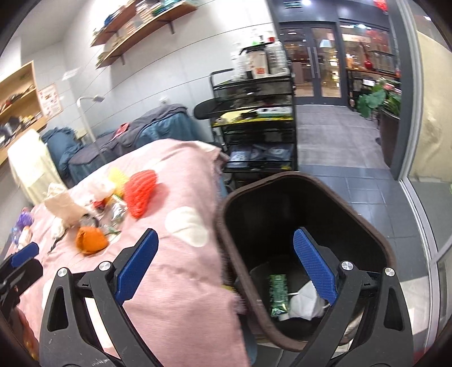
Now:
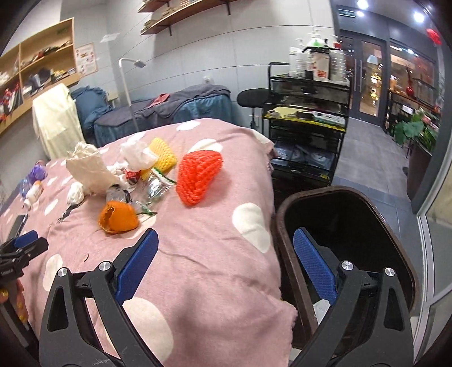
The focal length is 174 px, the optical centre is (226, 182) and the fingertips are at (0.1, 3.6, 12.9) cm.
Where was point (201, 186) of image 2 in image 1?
[139, 200]
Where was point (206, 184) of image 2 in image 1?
[143, 198]
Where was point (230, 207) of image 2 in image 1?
[165, 213]
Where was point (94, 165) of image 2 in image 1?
[65, 200]
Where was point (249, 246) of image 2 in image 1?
[179, 242]
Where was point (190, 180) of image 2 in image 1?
[132, 198]
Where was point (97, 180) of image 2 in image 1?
[70, 212]
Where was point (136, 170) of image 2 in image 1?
[100, 199]
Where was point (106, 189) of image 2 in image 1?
[78, 219]
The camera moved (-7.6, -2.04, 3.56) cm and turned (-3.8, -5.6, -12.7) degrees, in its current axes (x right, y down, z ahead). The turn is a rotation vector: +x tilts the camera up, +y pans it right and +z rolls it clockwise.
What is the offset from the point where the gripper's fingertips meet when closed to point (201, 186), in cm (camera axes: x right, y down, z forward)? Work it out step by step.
Match in image 1: (139, 200)
Lens distortion: too large to triangulate
Estimated depth: about 21.5 cm
Right of the camera = (x - centre x) * depth / focal length = (201 - 226) * 21.5 / 174 = -3.1 cm
Down from the camera = (y - centre y) * depth / focal length = (186 - 182) * 21.5 / 174 = 0.5 cm
From the fingertips = (right, down, depth) - fingertips = (-3.1, 0.5, 21.5) - (0.1, 3.6, 12.9) = (-3.2, -3.1, 8.6) cm
Would closing now pinch that exact spot? no
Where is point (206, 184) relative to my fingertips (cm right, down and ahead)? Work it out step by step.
Match in image 1: (143, 198)
Lens distortion: too large to triangulate
Estimated depth: about 21.9 cm
Right of the camera = (x - centre x) * depth / focal length = (206 - 226) * 21.9 / 174 = -2.5 cm
Down from the camera = (y - centre y) * depth / focal length = (184 - 182) * 21.9 / 174 = 0.3 cm
From the fingertips = (right, down, depth) - fingertips = (-2.5, 0.3, 21.9) - (0.1, 3.6, 12.9) = (-2.6, -3.3, 9.0) cm
Would closing now pinch that exact spot? no
